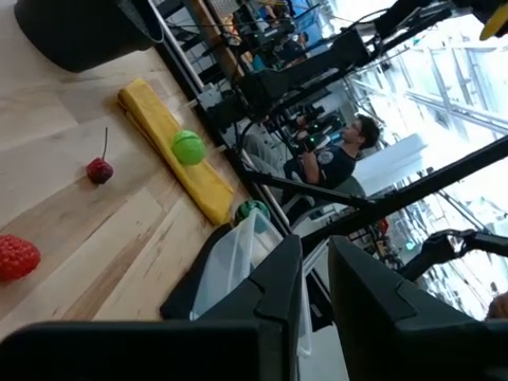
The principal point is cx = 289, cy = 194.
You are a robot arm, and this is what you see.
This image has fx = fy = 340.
1. How far and in which direction is the raspberry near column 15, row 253 from the gripper's fingertips? Give it as x, y, z in metres using camera axes x right, y down, z forward.
[-0.175, 0.017, 0.095]
2. Work out the vector from the gripper's fingertips to the green ball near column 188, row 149, giving x, y, z in metres along the camera axes x right, y down, z forward.
[-0.155, -0.083, 0.386]
